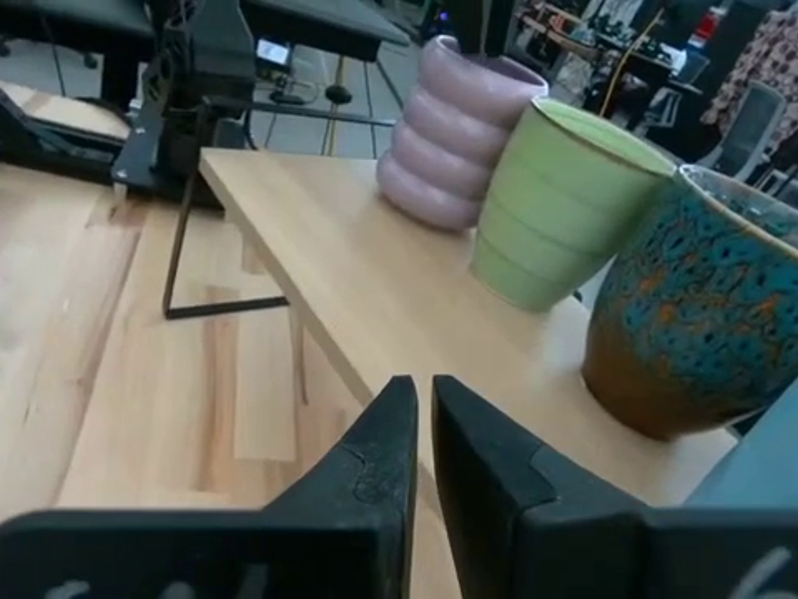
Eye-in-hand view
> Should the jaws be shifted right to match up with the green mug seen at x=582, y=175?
Yep
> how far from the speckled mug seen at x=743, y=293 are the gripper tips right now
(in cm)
About 16.3 cm
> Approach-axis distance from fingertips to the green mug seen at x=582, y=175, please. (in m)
About 0.173 m
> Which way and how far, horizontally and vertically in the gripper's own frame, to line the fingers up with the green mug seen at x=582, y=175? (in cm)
Right: 9.1 cm, up: 2.1 cm
